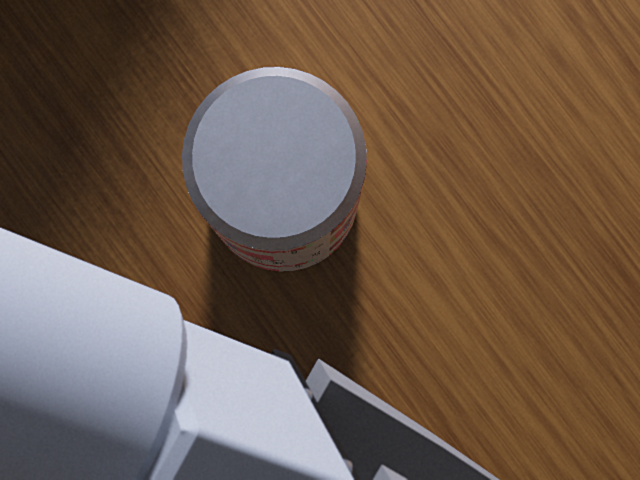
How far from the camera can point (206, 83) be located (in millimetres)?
596

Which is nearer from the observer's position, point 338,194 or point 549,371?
point 338,194

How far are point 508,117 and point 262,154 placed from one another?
165 millimetres

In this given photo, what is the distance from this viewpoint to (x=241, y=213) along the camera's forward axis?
0.468 m

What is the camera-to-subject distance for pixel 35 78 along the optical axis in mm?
596

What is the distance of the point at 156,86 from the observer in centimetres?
59.6

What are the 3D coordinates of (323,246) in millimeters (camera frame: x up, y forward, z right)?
(-3, 516, 1)

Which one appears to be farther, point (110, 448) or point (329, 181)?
point (329, 181)

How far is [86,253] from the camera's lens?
23.19 inches

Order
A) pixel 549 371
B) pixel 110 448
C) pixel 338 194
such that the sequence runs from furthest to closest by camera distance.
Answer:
pixel 549 371
pixel 338 194
pixel 110 448

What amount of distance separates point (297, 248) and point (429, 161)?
0.135 meters

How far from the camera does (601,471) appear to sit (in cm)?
58.0

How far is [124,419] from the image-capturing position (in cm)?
26.3

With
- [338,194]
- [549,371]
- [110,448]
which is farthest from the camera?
[549,371]

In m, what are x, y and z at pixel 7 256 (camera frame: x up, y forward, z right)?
(-0.003, 0.263, -0.062)

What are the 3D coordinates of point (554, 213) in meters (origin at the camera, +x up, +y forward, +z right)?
(0.012, 0.591, 0.104)

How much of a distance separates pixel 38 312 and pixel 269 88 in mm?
227

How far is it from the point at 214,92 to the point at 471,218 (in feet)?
0.532

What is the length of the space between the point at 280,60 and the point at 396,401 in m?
0.161

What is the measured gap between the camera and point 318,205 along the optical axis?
0.468 meters

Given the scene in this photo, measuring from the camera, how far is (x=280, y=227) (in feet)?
1.533

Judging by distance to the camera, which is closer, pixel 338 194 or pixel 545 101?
pixel 338 194

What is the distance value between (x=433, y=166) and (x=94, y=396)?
351 mm
